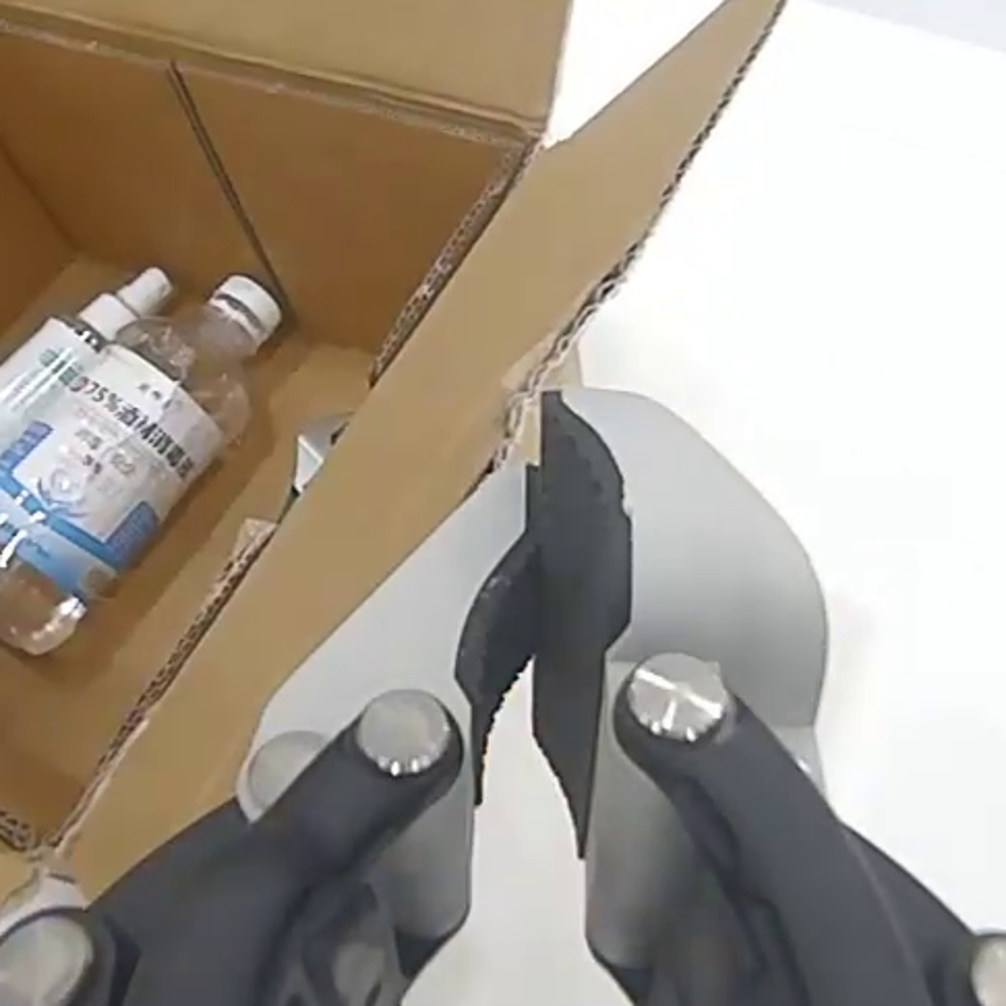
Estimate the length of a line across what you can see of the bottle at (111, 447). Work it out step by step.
Actual span ≈ 6.2 cm
Edges: (51, 396), (176, 502)
Span in the image = √((176 − 51)² + (502 − 396)²) = 164 px
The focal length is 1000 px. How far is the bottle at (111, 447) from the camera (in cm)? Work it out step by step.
Depth = focal length × actual span ÷ span in the image = 1000 × 6.2 ÷ 164 = 37.8 cm
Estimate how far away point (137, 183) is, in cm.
42.5
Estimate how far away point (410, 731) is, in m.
0.09
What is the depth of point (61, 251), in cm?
49.9
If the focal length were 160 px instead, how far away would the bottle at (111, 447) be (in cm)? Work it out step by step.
Depth = focal length × actual span ÷ span in the image = 160 × 6.2 ÷ 164 = 6.0 cm
